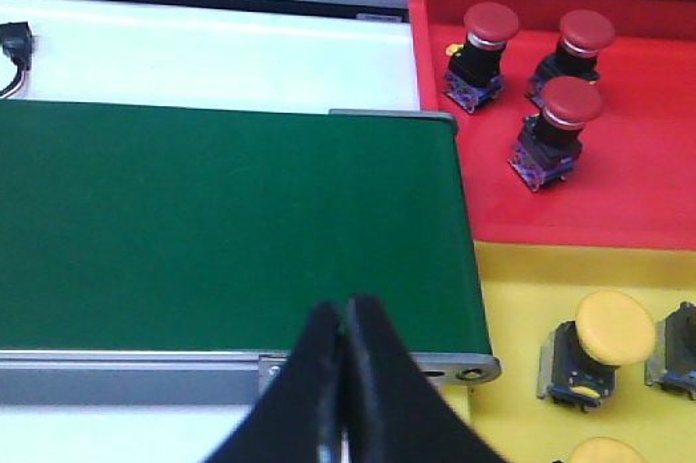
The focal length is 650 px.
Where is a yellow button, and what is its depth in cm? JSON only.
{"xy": [615, 327], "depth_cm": 31.1}
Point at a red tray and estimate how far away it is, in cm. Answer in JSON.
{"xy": [671, 174], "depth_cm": 47.3}
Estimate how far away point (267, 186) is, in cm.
35.7
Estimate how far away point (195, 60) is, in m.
0.509
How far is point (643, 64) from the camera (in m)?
0.546
